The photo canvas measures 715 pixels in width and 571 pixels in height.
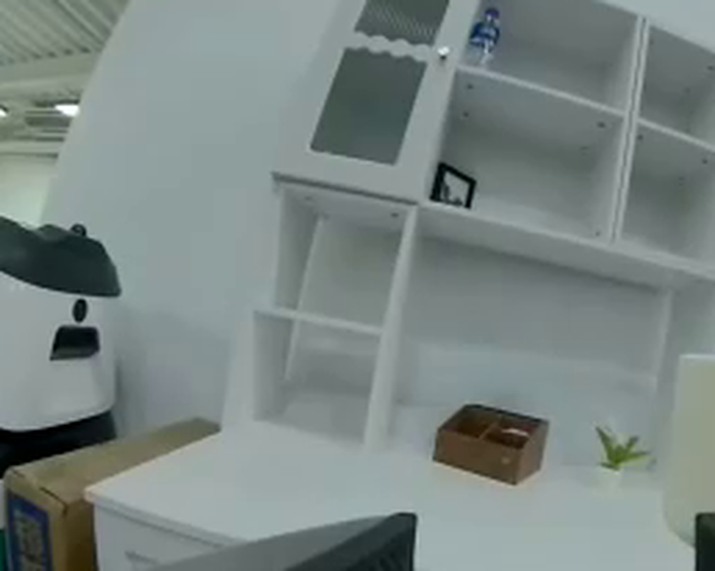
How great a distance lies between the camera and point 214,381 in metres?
1.18

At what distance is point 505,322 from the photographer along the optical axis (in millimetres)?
1023

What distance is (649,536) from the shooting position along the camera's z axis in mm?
466

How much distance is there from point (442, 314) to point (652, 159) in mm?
685

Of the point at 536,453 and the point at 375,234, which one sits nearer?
the point at 536,453

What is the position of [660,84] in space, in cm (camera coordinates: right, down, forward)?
(80.6, -62.1, 92.9)

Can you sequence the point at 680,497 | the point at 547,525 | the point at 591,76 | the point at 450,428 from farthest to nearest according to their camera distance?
the point at 591,76, the point at 450,428, the point at 547,525, the point at 680,497

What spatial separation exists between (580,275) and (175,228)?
3.728 ft

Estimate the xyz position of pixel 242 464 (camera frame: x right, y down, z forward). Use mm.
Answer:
(-199, 279, 691)

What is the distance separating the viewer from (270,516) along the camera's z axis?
1.694 feet

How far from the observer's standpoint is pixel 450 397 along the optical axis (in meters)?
1.04

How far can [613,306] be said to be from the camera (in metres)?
0.95

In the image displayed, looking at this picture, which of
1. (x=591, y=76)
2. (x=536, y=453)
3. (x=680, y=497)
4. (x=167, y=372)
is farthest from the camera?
(x=167, y=372)

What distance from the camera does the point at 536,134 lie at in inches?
38.56

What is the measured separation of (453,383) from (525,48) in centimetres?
94.7

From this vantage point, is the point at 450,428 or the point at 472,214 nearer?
the point at 472,214

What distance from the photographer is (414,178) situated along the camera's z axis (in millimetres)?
814

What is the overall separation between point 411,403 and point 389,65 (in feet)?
2.59

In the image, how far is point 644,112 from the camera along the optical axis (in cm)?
95.4

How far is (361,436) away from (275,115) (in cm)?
89.9

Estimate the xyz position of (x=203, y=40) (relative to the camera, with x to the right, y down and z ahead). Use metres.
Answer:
(-0.550, -0.780, 1.378)

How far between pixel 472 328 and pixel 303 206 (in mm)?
497
